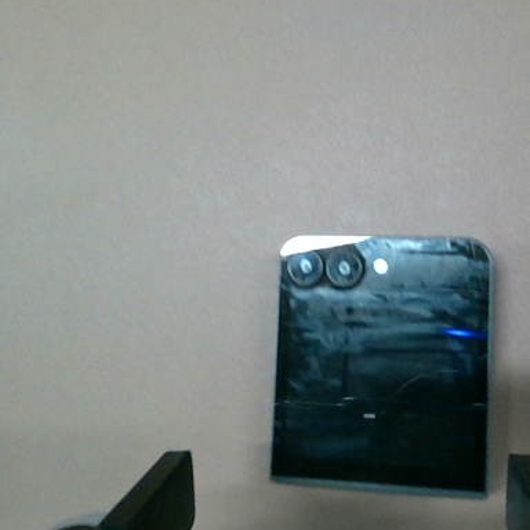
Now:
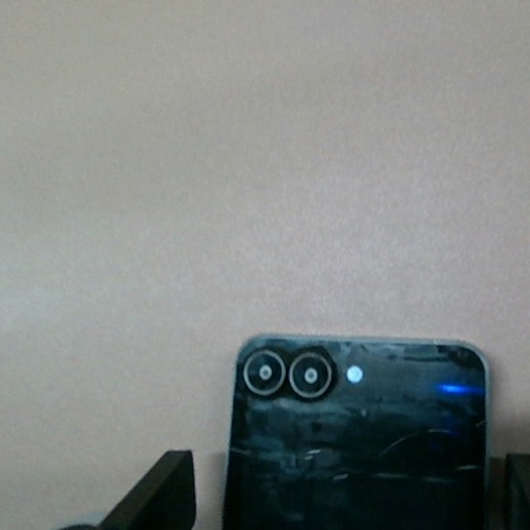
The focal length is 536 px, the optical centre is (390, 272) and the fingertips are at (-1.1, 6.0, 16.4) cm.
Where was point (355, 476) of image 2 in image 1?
[382, 347]
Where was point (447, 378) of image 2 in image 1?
[458, 269]
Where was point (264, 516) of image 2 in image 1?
[308, 382]
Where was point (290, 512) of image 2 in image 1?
[330, 379]
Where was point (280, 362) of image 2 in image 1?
[318, 258]
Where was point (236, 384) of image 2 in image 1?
[281, 277]
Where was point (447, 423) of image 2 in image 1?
[458, 304]
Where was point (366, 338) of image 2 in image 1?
[389, 237]
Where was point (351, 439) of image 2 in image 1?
[378, 319]
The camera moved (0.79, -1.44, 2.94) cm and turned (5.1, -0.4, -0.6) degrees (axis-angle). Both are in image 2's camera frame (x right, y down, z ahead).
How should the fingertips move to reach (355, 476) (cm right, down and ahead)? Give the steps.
Same point in image 1: (382, 347)
Lens distortion: small
Corrected for the turn = (382, 347) rotated by (-5.1, 0.4, 0.6) degrees = (385, 396)
Parallax in y = 396 - 476 = -80 px
Pixels from centre = 396 - 272 = 124 px
Depth = (focal length * move down - pixels from centre * move ahead) / parallax = (536 * (-1.44) - 124 * 2.94) / (-80) = (-771.84 - 364.56) / (-80) = -1136.4 / (-80) = 14.2 cm
Right of the camera = (x - centre x) * depth / focal length = (355 - 390) * 14.2 / 536 = -0.9 cm
Down from the camera = (y - centre y) * depth / focal length = (476 - 272) * 14.2 / 536 = 5.4 cm
Offset = (right, down, depth) - fingertips = (-0.9, 5.4, 14.2) - (-1.1, 6.0, 16.4) = (0.2, -0.6, -2.2) cm
Between the fingers? yes
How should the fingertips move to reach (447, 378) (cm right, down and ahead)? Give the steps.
Same point in image 1: (458, 269)
Lens distortion: small
Corrected for the turn = (458, 269) rotated by (-5.1, 0.4, 0.6) degrees = (462, 318)
Parallax in y = 318 - 378 = -60 px
Pixels from centre = 318 - 272 = 46 px
Depth = (focal length * move down - pixels from centre * move ahead) / parallax = (536 * (-1.44) - 46 * 2.94) / (-60) = (-771.84 - 135.24) / (-60) = -907.08 / (-60) = 15.1 cm
Right of the camera = (x - centre x) * depth / focal length = (447 - 390) * 15.1 / 536 = 1.6 cm
Down from the camera = (y - centre y) * depth / focal length = (378 - 272) * 15.1 / 536 = 3.0 cm
Offset = (right, down, depth) - fingertips = (1.6, 3.0, 15.1) - (-1.1, 6.0, 16.4) = (2.7, -3.0, -1.3) cm
Between the fingers? no
